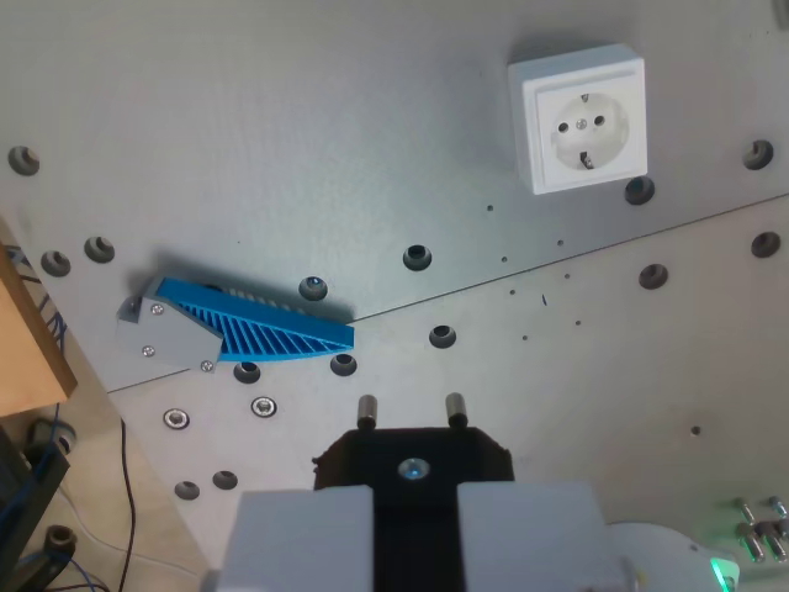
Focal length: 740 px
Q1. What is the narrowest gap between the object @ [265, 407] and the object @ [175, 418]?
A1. approximately 5 centimetres

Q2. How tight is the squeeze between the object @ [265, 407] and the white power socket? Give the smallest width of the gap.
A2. approximately 23 centimetres

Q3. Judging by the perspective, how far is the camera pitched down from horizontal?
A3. approximately 63 degrees

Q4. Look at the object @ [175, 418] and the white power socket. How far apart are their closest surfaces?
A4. approximately 29 centimetres

